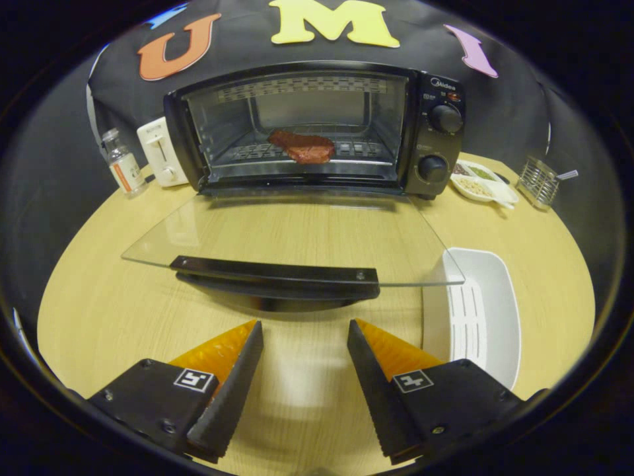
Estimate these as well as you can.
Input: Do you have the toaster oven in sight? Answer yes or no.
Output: Yes
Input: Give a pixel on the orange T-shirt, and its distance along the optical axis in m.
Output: This photo doesn't show any orange T-shirt.
